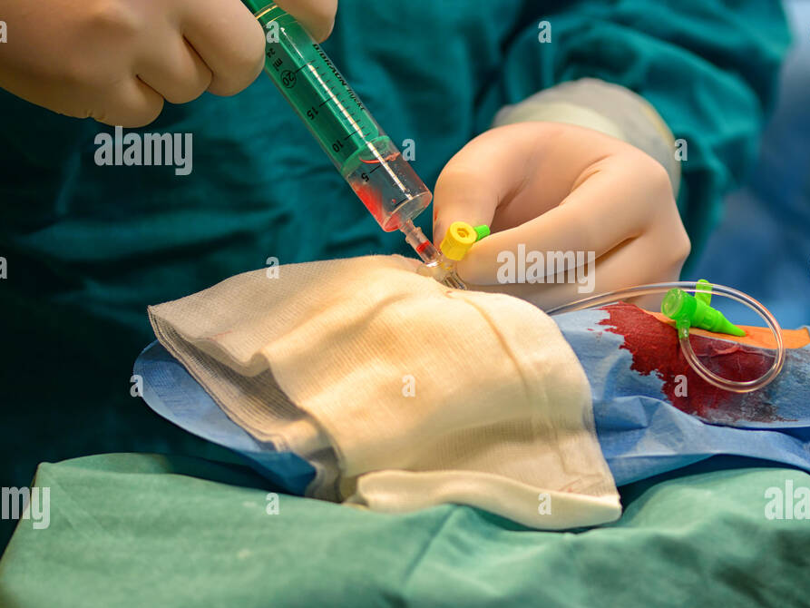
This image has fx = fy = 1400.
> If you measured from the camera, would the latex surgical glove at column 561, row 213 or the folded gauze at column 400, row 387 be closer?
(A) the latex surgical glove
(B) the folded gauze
(B)
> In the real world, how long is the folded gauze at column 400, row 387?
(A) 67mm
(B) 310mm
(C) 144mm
(C)
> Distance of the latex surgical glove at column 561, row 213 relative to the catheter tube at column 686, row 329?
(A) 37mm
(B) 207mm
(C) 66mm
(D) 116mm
(C)
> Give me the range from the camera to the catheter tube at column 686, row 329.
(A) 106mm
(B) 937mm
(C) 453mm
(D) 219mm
(C)
